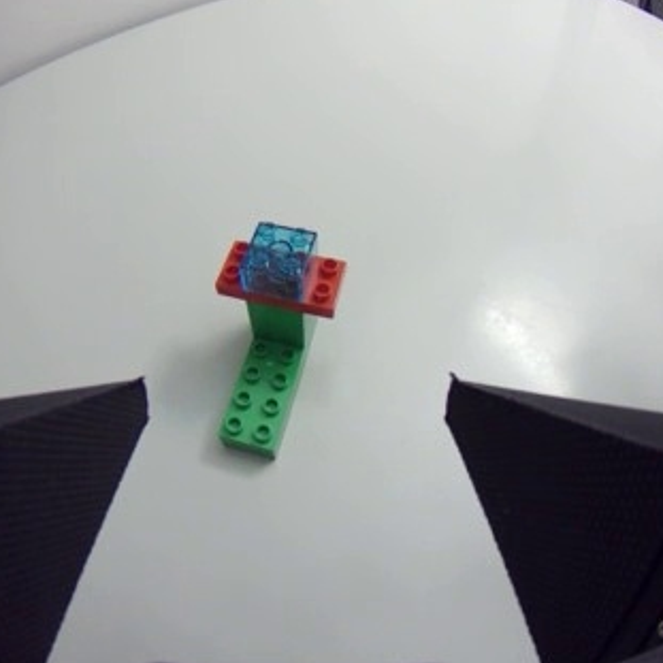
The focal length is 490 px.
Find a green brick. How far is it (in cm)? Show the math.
Pixel: (269, 369)
Edges: (235, 386), (290, 405)
Apparent size = sqrt((290 - 235)**2 + (405 - 386)**2) = 58 px
True size ~ 3.2 cm
Distance = focal length * true size / apparent size = 490 * 3.2 / 58 = 27.0 cm
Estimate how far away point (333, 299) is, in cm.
24.1
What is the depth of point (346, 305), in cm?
31.7
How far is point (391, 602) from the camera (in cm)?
20.3
